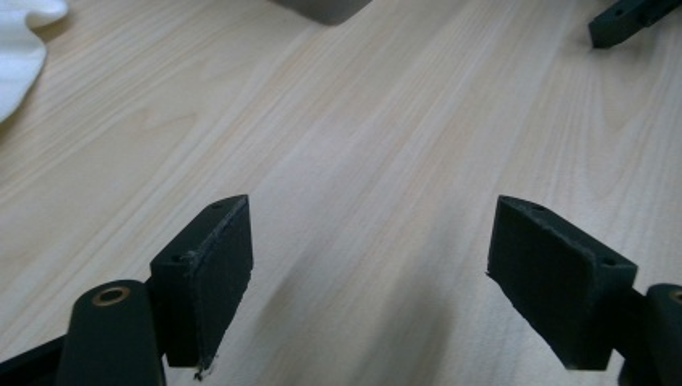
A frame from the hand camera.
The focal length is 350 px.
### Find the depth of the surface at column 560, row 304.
Close to 2.8 inches.

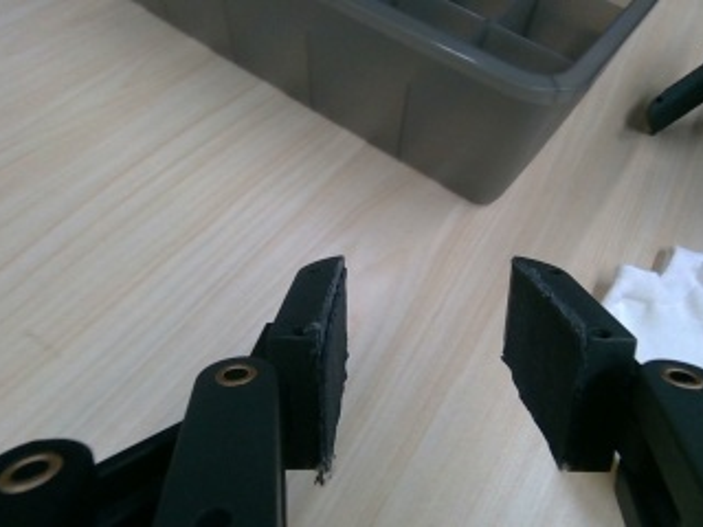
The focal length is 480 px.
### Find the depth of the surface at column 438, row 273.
Close to 8.5 inches.

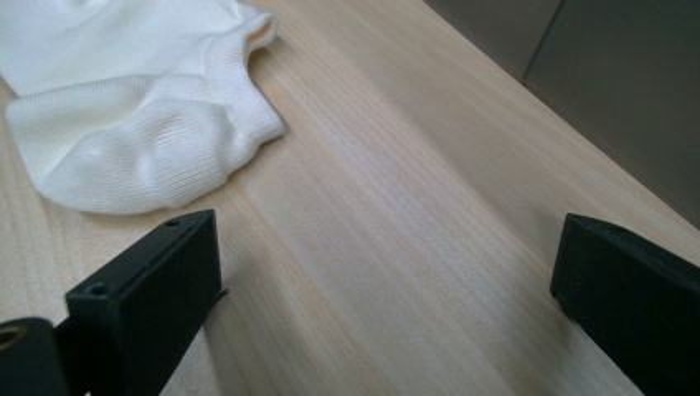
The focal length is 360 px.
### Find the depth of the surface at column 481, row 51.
Close to 5.5 inches.

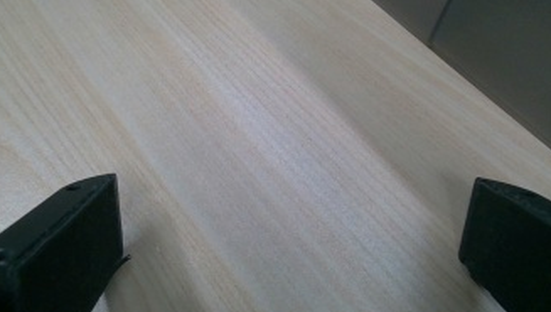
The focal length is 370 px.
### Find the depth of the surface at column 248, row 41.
Close to 5.2 inches.

